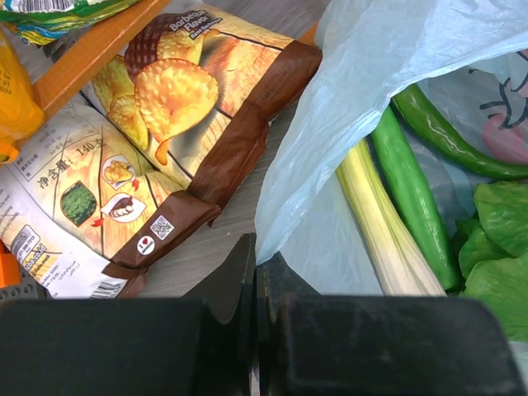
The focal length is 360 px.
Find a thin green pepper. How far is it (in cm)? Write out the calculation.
Pixel: (403, 173)
Edges: (398, 207), (431, 193)
Span in the image = sqrt((431 - 398)^2 + (207 - 193)^2) = 36 px
Physical span: about 2.8 cm
Depth = focal length * physical span / span in the image = 360 * 2.8 / 36 = 28.0 cm
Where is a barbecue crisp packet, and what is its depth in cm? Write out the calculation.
Pixel: (195, 87)
Edges: (147, 157), (247, 23)
Span in the image = sqrt((247 - 147)^2 + (157 - 23)^2) = 167 px
Physical span: about 14.0 cm
Depth = focal length * physical span / span in the image = 360 * 14.0 / 167 = 30.2 cm
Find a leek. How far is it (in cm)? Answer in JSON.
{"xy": [384, 223], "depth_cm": 27.1}
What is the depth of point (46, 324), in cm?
3.3
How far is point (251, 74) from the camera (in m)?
0.28
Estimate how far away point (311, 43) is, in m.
0.33
